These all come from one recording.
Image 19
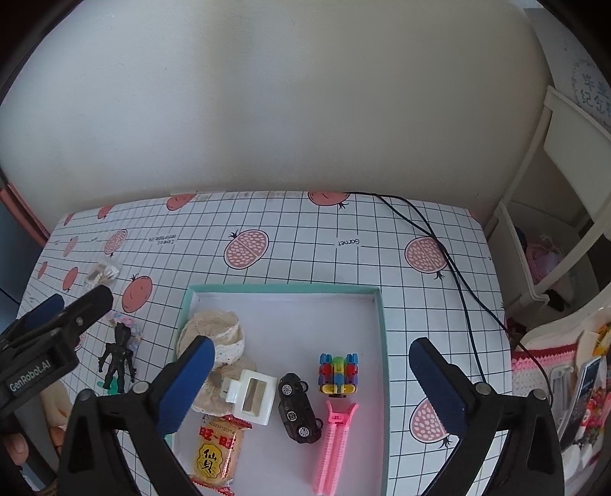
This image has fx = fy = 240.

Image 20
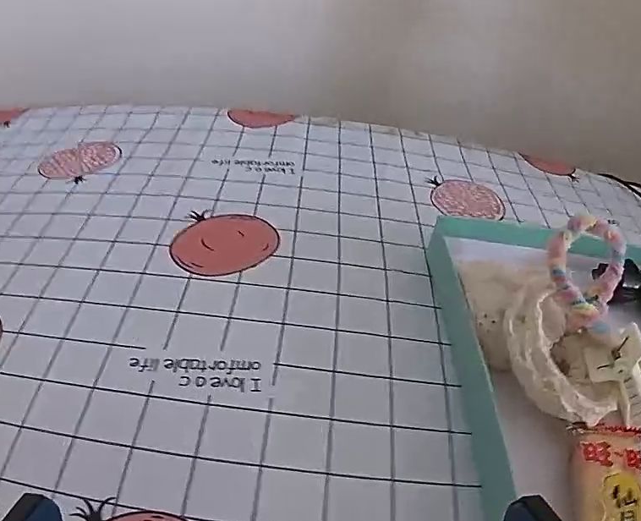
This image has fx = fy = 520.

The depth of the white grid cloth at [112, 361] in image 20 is 243mm.
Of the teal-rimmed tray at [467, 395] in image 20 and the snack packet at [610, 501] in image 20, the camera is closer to the snack packet.
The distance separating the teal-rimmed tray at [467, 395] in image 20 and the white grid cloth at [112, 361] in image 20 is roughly 179mm.
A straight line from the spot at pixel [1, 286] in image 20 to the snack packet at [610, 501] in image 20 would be 348mm long.
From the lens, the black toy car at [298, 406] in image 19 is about 191mm away.
